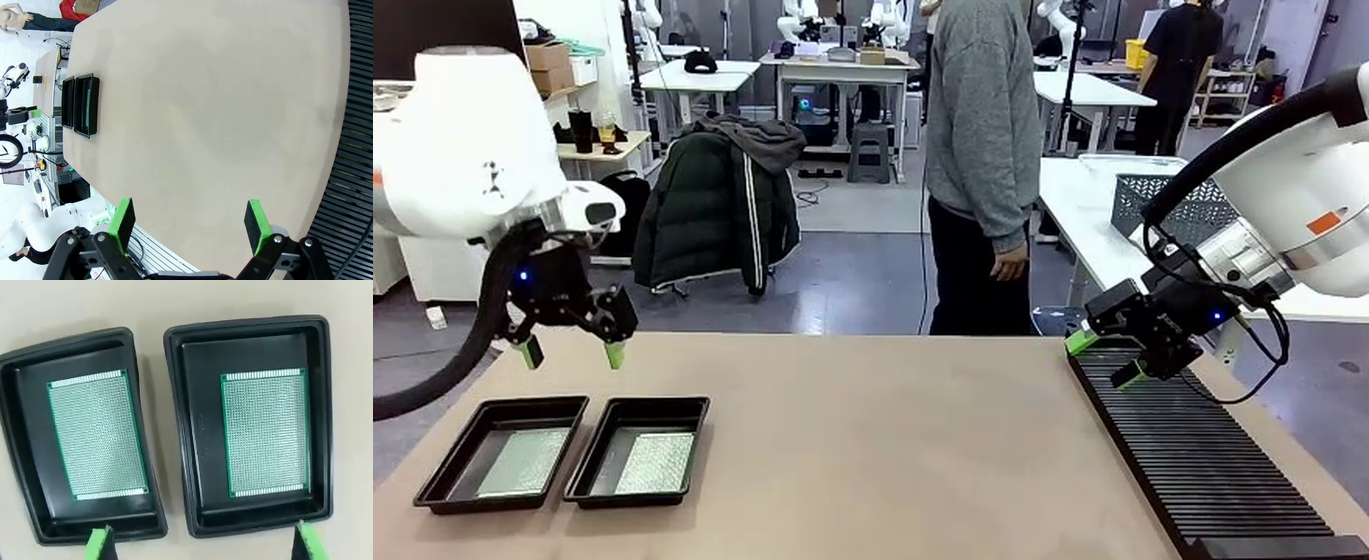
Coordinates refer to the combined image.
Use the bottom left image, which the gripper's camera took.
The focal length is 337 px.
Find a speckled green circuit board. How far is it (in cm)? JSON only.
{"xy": [265, 434], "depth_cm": 31.4}
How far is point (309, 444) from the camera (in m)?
0.315
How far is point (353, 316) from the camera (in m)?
0.293
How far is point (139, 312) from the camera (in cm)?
28.5
